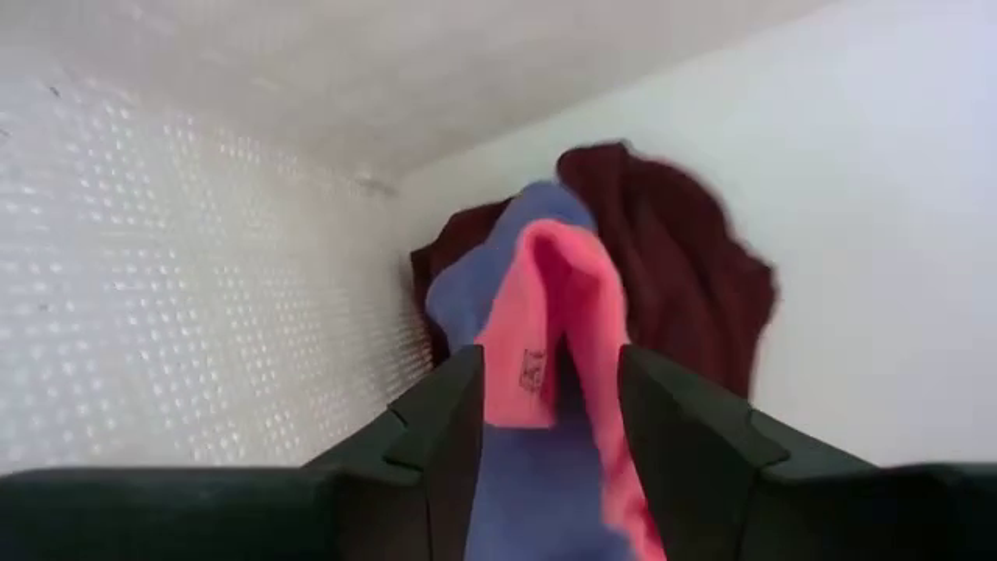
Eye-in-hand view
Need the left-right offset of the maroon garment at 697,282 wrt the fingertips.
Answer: 7.3 centimetres to the right
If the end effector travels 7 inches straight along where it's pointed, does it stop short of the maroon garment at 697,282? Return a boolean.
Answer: false
